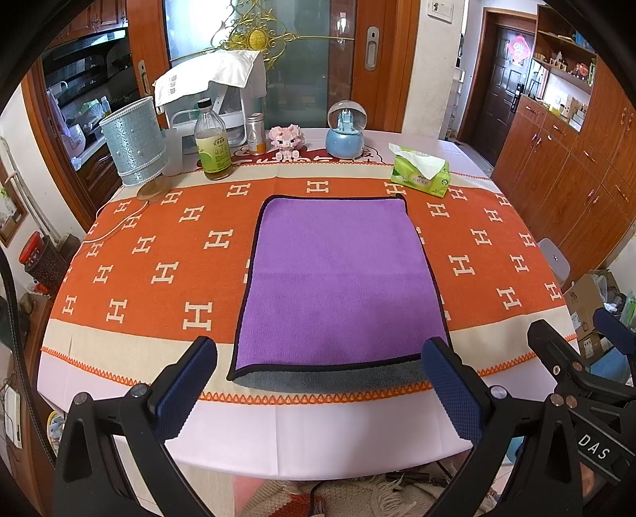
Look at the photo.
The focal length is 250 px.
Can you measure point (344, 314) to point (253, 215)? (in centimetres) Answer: 26.0 centimetres
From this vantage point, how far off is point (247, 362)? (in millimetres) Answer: 282 millimetres
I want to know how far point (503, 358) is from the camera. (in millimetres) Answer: 278 millimetres
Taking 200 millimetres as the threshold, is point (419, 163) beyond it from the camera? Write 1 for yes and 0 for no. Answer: 1
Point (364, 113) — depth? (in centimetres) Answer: 50.3 centimetres
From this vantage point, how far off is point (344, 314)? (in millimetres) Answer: 327 millimetres
